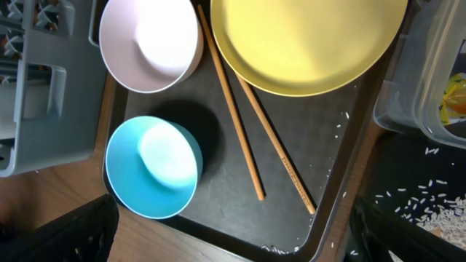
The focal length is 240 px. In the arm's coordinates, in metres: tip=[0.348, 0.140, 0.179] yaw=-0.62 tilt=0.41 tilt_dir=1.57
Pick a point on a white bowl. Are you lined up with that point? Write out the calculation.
White bowl: at (151, 38)
Spot straight below the gripper: (270, 145)
Offset right in the picture ≈ -0.151 m
Offset up in the picture ≈ 0.128 m
Picture right, in the arm's axes = (cos(yaw), sin(yaw)) = (cos(-0.62), sin(-0.62)) = (0.814, -0.581)
Picture up, in the arm's axes = (-sin(yaw), cos(yaw)) = (0.581, 0.814)
Move = offset right × picture right + offset up × picture up = -0.151 × (0.814, -0.581) + 0.128 × (0.581, 0.814) = (-0.049, 0.192) m
Goal = tip + move = (0.348, 0.140) + (-0.049, 0.192) = (0.299, 0.332) m
Length of the move = √((-0.049)² + 0.192²) = 0.198 m
Lined up (within 0.02 m)? 0.198 ≥ 0.02, so no
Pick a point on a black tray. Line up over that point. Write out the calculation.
Black tray: at (238, 223)
Spot straight below the gripper: (270, 145)
Offset right in the picture ≈ -0.038 m
Offset up in the picture ≈ -0.102 m
Picture right, in the arm's axes = (cos(yaw), sin(yaw)) = (cos(-0.62), sin(-0.62)) = (0.814, -0.581)
Picture up, in the arm's axes = (-sin(yaw), cos(yaw)) = (0.581, 0.814)
Move = offset right × picture right + offset up × picture up = -0.038 × (0.814, -0.581) + (-0.102) × (0.581, 0.814) = (-0.090, -0.061) m
Goal = tip + move = (0.348, 0.140) + (-0.090, -0.061) = (0.258, 0.079) m
Length of the move = √((-0.090)² + (-0.061)²) = 0.109 m
Lined up to begin with (within 0.02 m)? 0.109 ≥ 0.02, so no
